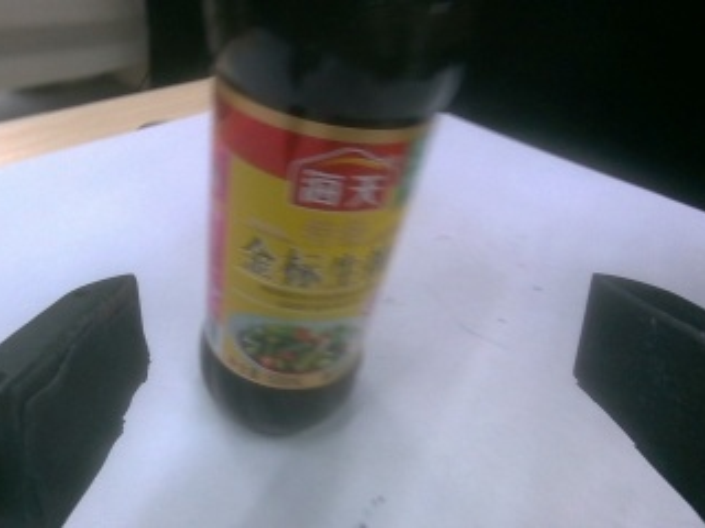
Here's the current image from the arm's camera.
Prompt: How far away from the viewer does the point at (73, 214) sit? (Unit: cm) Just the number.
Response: 26

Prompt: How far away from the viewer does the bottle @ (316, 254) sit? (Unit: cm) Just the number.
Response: 13

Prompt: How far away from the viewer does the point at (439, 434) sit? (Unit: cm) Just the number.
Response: 21

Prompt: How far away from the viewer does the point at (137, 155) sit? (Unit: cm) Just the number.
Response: 33

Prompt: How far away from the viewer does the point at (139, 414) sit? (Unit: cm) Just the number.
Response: 18

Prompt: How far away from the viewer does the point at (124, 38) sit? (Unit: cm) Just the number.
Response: 149

